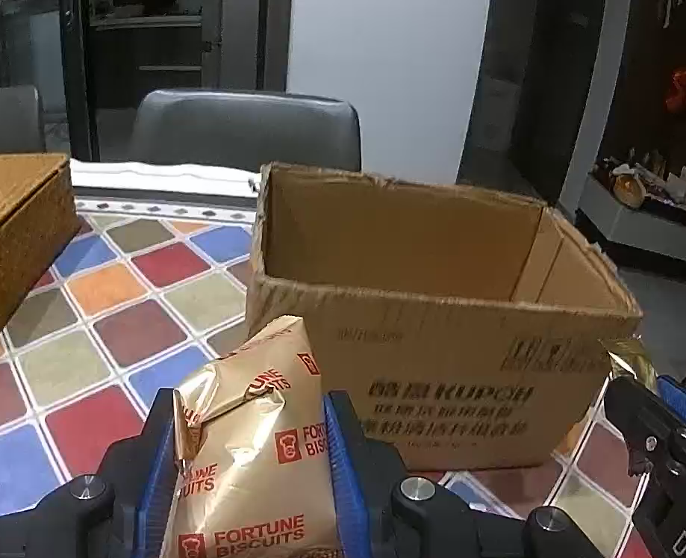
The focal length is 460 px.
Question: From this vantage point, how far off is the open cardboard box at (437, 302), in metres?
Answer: Its depth is about 0.209 m.

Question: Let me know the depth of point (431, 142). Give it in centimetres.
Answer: Close to 143.5 cm.

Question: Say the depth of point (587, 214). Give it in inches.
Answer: That's 90.0 in.

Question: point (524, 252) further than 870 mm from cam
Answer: Nope.

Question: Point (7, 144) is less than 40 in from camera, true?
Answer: Yep.

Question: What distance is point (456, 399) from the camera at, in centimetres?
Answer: 25.1 cm.

